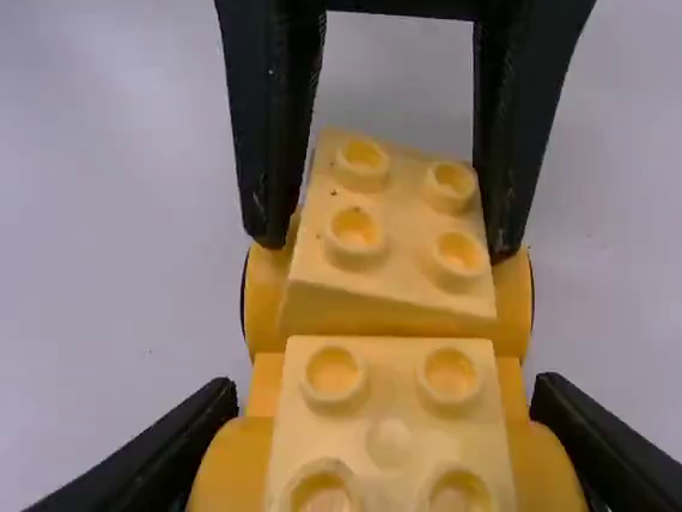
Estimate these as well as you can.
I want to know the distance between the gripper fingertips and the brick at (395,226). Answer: approx 39 mm
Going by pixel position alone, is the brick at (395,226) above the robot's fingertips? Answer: yes
